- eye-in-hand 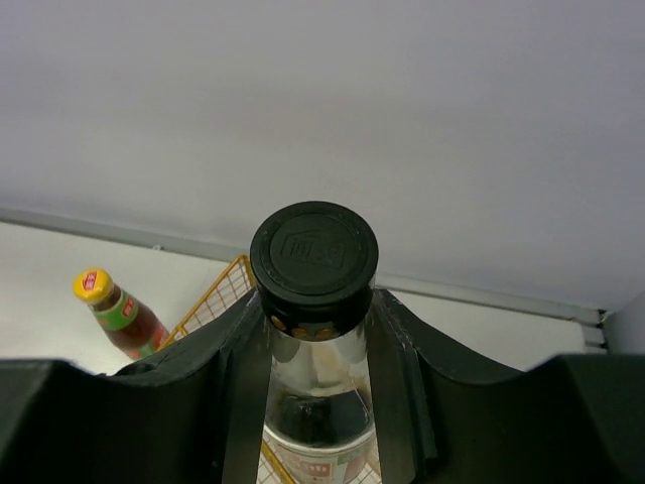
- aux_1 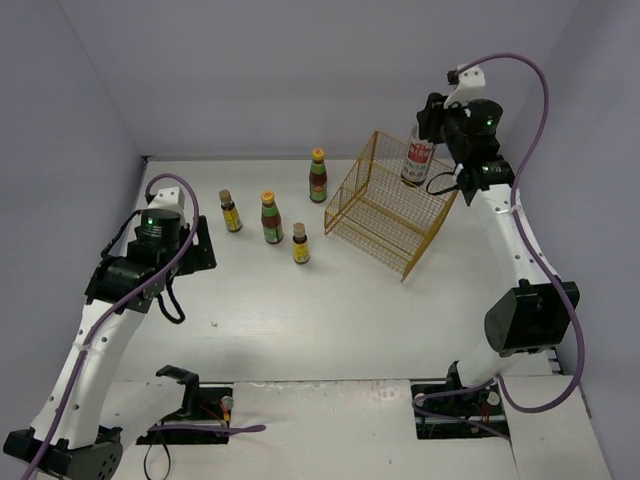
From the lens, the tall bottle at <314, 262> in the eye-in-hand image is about 95mm away.
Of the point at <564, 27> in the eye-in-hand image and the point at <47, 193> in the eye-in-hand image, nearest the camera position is the point at <564, 27> in the eye-in-hand image.
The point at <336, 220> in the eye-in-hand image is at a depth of 102mm.
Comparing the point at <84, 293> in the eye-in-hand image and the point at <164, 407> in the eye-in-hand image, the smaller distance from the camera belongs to the point at <164, 407> in the eye-in-hand image.
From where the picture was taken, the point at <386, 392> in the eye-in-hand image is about 97mm away.
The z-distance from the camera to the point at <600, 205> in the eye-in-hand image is 415mm.
